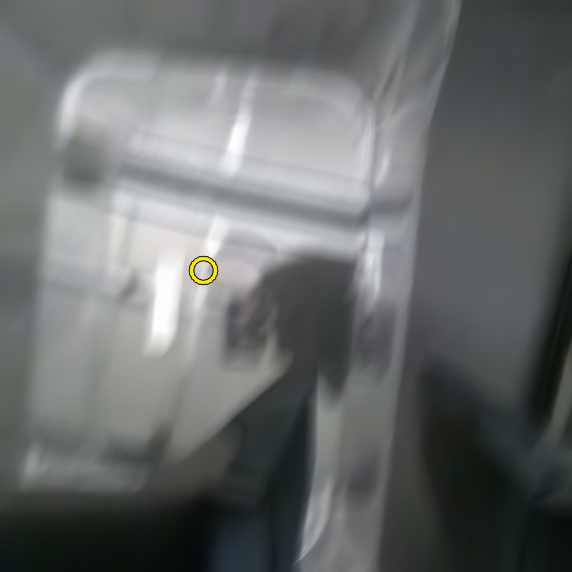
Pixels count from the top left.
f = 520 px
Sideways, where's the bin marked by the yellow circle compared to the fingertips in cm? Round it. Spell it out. Six centimetres left.
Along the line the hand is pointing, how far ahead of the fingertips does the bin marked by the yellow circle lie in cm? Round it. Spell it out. Thirteen centimetres.
